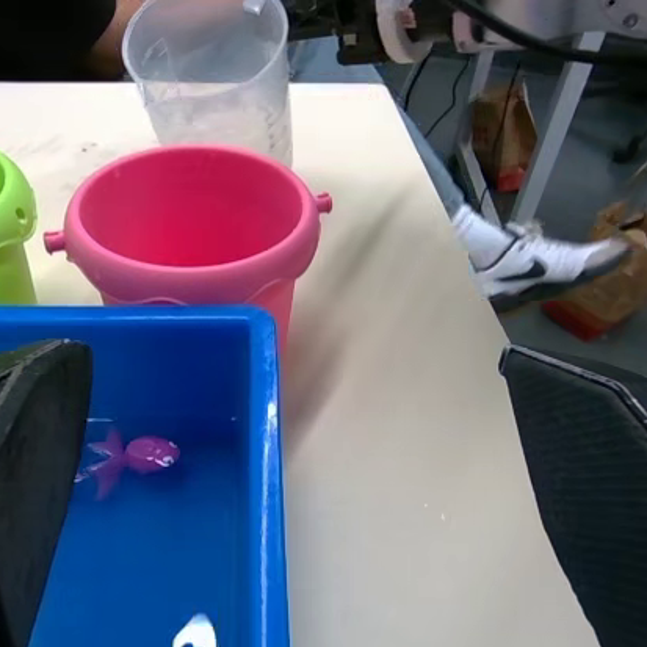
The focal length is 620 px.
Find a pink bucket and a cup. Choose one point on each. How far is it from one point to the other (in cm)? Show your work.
Pink bucket: at (185, 226), depth ≈ 34.3 cm
Cup: at (199, 105), depth ≈ 36.0 cm
Gap across the image ≈ 7.5 cm
Depth gap = 36.0 - 34.3 = 1.7 cm
Distance = sqrt(gap across the image^2 + depth gap^2) = sqrt(7.5^2 + 1.7^2) = 7.7 cm
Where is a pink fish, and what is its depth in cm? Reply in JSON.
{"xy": [148, 455], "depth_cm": 27.6}
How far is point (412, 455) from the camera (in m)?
0.306
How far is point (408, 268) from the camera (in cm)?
42.2
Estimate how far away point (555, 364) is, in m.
0.085
